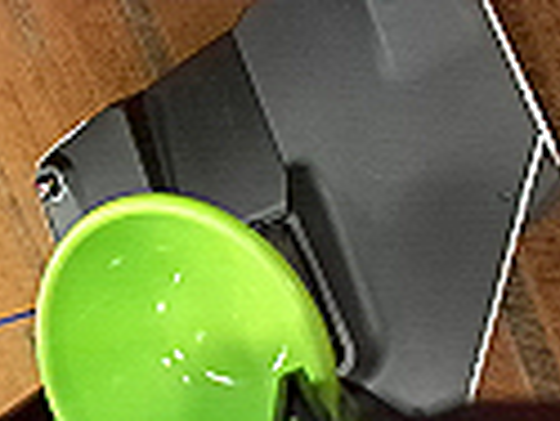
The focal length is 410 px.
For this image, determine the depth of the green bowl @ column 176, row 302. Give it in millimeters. About 157 millimeters
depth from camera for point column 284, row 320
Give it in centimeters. About 14.0 centimeters
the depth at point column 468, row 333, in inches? About 15.3 inches
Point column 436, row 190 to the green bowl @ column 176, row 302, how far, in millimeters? About 302 millimeters
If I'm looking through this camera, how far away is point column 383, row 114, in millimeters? About 399 millimeters
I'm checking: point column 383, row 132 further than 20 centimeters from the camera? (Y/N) Y
